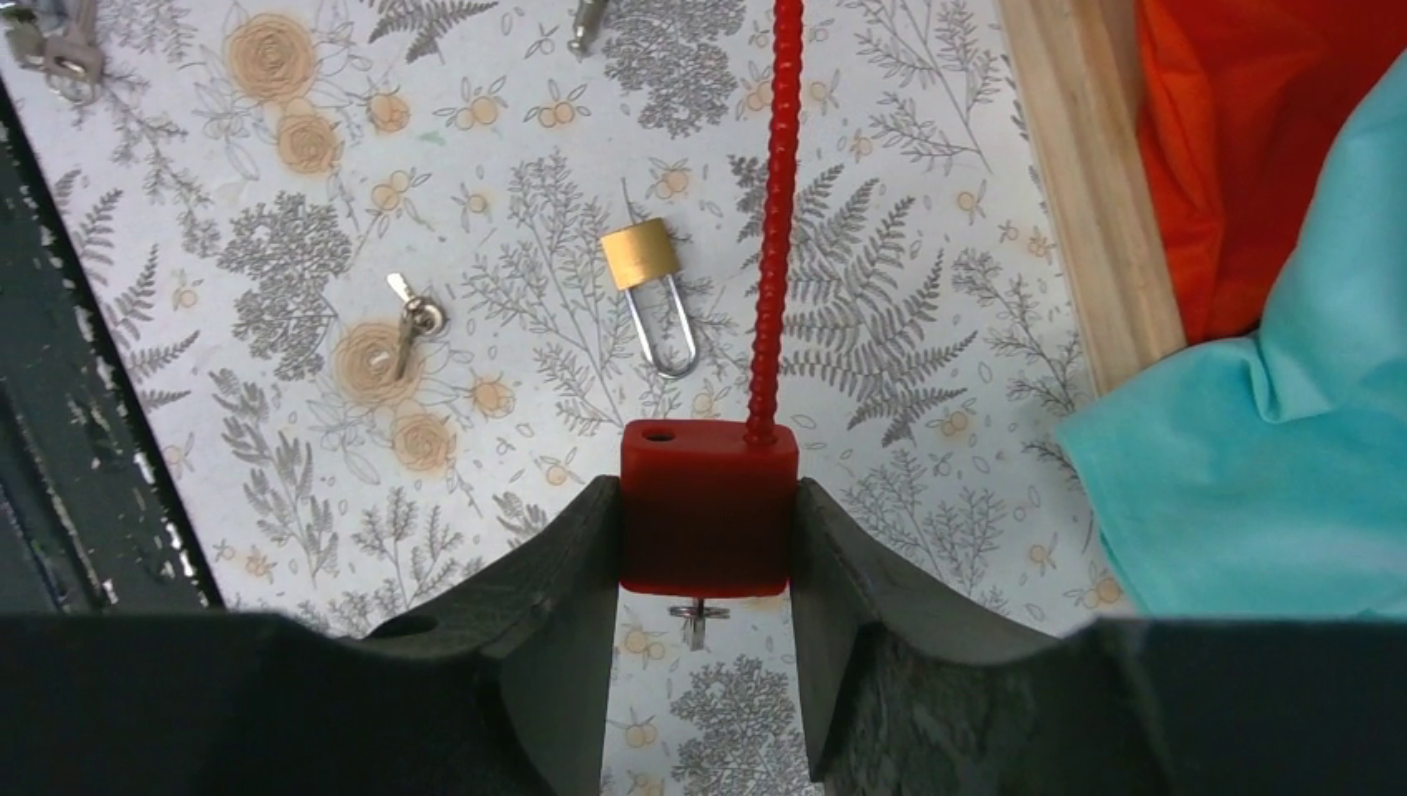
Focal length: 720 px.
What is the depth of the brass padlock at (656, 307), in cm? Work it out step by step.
Real size: about 7.2 cm
Endpoints: (630, 227), (680, 377)
Apparent size = sqrt((680 - 630)^2 + (377 - 227)^2) = 158 px
Distance = focal length * real size / apparent size = 720 * 7.2 / 158 = 32.8 cm
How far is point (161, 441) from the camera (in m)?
0.330
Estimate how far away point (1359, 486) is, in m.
0.283
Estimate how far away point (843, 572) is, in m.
0.093
